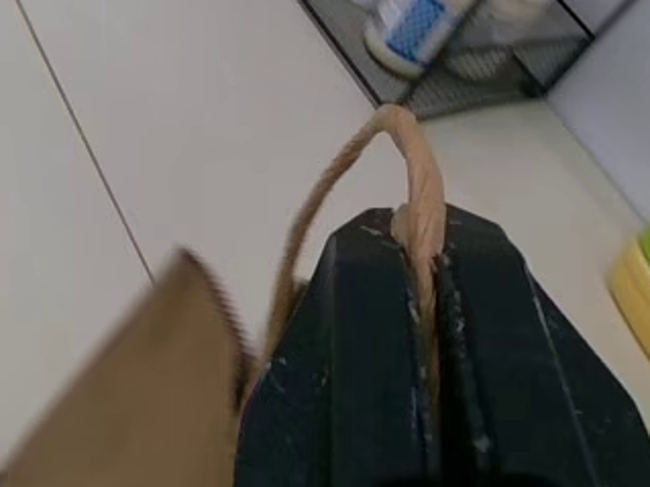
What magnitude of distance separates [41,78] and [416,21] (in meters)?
0.257

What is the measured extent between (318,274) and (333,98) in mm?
468

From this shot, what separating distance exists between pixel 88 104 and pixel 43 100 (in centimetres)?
2.4

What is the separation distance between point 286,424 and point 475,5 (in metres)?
0.513

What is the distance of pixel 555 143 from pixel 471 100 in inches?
3.49

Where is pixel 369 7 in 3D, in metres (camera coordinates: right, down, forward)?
(0.035, -0.182, 0.608)

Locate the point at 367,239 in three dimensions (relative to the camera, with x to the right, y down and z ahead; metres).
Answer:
(0.004, -0.001, 0.079)

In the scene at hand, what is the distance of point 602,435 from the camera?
0.210 feet

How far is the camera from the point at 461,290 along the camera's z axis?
71 mm

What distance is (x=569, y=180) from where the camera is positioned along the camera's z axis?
619 mm

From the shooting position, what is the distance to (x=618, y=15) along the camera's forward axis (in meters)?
0.614

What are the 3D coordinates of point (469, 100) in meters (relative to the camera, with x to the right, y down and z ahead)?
(0.109, -0.107, 0.599)

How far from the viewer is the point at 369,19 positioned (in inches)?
22.96

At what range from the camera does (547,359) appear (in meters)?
0.067

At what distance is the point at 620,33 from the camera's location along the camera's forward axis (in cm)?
61.9

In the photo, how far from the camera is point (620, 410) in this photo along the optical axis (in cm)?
6.6

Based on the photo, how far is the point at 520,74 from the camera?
2.126ft
